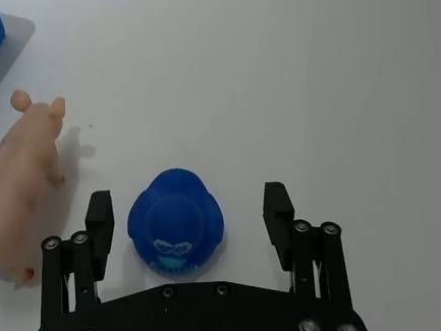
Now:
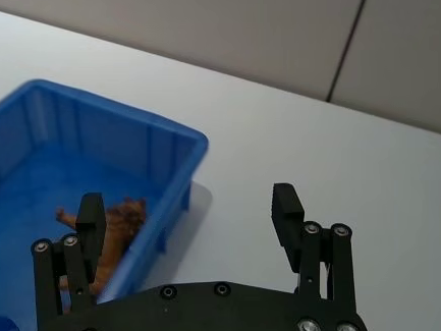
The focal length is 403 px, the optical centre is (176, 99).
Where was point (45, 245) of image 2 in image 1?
on the gripper
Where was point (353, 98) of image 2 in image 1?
out of view
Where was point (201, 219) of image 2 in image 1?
[19, 50]
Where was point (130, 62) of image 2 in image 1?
out of view
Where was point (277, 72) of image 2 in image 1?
out of view
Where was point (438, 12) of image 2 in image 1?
out of view
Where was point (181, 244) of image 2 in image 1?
out of view
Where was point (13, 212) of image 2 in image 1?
out of view
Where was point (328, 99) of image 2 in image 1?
out of view
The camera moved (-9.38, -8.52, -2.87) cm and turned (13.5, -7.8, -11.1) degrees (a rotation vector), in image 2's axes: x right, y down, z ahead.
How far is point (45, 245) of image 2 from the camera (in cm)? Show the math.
In image 1: it moves with the camera, so can't triangulate
Depth by eye ≈ 14.6 cm
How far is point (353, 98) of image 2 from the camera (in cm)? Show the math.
In image 1: out of view, so can't triangulate
Depth by eye ≈ 48.4 cm
